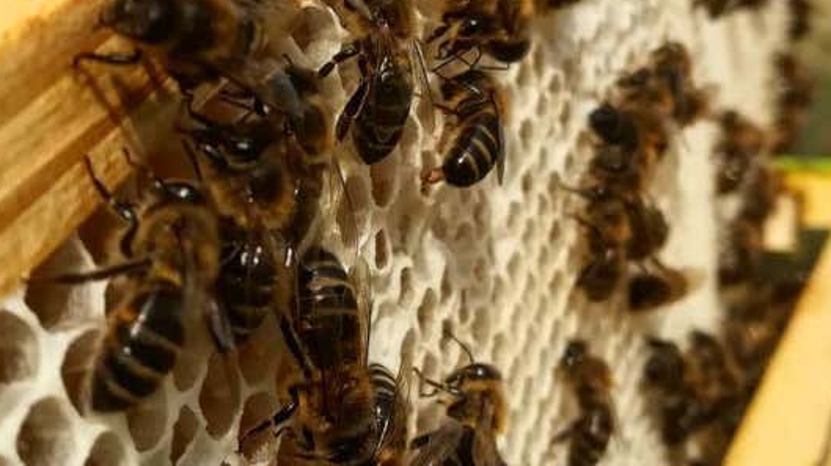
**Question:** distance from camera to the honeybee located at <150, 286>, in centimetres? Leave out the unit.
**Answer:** 7.6

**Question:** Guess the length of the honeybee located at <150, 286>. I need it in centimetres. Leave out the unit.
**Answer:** 1.2

